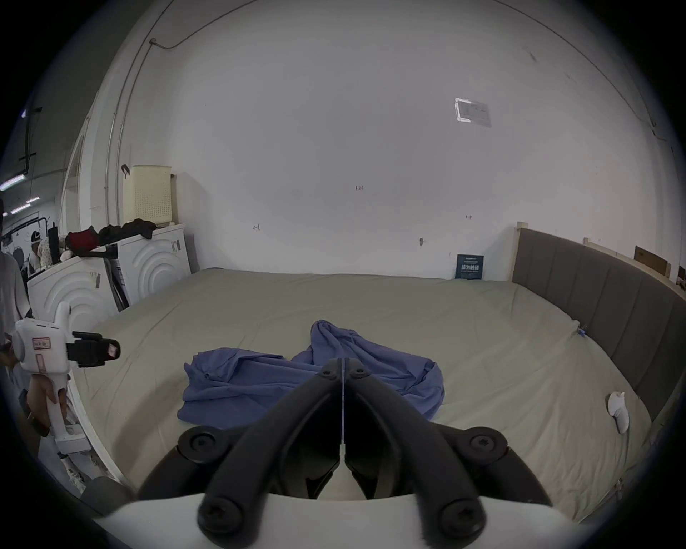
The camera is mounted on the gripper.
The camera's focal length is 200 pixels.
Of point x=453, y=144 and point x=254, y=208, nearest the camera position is point x=453, y=144.
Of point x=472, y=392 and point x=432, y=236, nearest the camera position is point x=472, y=392.
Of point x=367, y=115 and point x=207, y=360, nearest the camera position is point x=207, y=360.
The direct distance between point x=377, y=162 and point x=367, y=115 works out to 28.6 cm.
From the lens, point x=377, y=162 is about 94.7 cm away.
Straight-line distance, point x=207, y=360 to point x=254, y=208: 98.1 cm.
